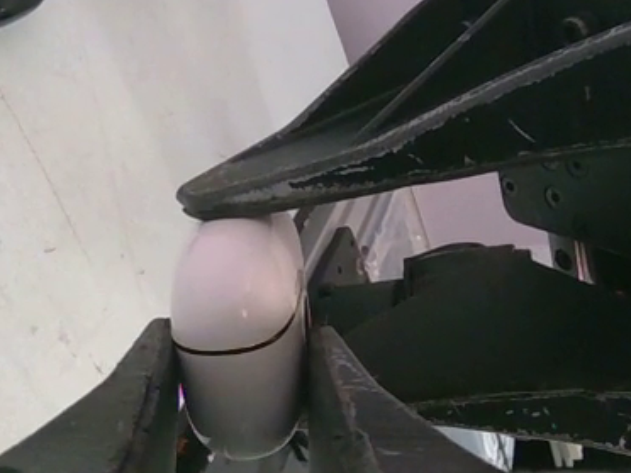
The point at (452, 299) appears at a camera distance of 175 mm.
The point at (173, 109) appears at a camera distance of 417 mm.
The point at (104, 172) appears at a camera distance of 350 mm.
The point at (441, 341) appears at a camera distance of 161 mm.
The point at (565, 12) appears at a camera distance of 139 mm.
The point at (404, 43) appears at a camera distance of 162 mm.
